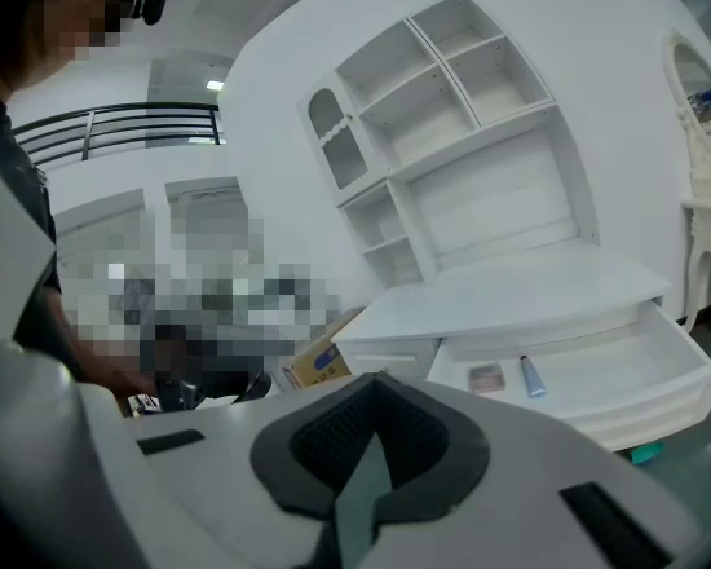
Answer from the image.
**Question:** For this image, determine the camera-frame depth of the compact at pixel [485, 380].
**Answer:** 38.7 centimetres.

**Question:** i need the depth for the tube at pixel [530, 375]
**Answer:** 31.8 centimetres.

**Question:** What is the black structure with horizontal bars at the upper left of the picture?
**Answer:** A railing

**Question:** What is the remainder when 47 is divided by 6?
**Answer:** The remainder is 5, because 6 multiplied by 7 is 42 and 47 minus 42 is 5.

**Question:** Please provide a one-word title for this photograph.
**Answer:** Furniture

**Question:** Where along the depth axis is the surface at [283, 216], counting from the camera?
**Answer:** 161.6 centimetres.

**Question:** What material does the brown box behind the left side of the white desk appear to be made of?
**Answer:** Cardboard

